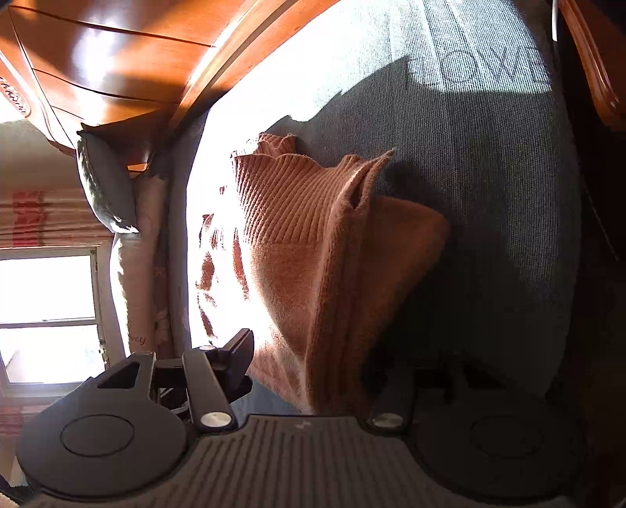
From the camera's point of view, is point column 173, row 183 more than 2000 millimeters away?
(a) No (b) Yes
(a) No
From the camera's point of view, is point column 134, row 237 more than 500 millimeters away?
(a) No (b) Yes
(b) Yes
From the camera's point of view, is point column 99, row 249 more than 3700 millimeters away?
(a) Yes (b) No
(b) No
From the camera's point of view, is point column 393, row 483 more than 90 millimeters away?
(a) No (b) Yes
(a) No
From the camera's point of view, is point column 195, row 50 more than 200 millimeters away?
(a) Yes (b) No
(a) Yes
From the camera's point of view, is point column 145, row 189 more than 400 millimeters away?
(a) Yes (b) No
(a) Yes
